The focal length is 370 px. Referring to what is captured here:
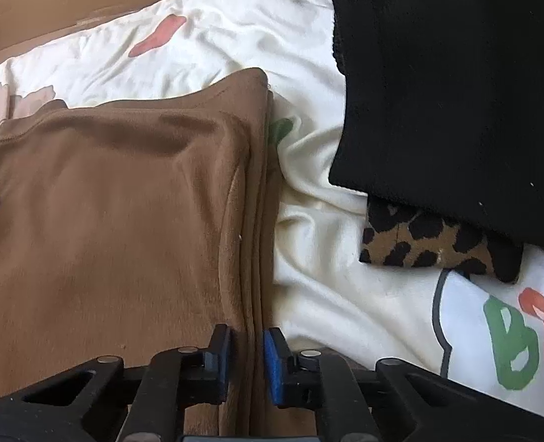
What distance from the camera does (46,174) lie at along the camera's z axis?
0.252 meters

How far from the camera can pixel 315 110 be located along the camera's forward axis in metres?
0.256

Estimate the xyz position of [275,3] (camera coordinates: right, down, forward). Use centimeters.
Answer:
(0.6, -21.7, 32.5)

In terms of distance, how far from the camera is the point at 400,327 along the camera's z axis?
0.568 ft

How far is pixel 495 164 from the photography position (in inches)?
6.18

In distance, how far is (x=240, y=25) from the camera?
33.8 centimetres

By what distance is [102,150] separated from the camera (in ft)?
0.801

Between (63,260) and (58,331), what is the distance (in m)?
0.047

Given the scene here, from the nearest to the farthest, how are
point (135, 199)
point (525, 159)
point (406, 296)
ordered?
point (525, 159) → point (406, 296) → point (135, 199)

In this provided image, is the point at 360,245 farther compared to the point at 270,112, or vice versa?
the point at 270,112

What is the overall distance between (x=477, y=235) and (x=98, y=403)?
178 millimetres

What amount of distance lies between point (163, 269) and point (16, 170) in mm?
191

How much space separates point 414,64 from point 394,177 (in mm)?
61

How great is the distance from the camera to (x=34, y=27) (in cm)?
53.8

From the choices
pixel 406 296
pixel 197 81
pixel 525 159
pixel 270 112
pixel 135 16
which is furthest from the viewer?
pixel 135 16

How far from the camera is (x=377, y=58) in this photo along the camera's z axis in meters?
0.176

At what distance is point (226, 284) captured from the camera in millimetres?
168

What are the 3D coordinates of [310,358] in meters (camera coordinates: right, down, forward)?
(0.011, 0.038, 0.098)

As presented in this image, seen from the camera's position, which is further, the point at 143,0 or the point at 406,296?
the point at 143,0

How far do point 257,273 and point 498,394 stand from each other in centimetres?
14.1

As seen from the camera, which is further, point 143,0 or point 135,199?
point 143,0

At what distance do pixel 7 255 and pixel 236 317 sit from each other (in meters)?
0.196

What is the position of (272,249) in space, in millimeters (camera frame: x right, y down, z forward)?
(0, 16, 200)
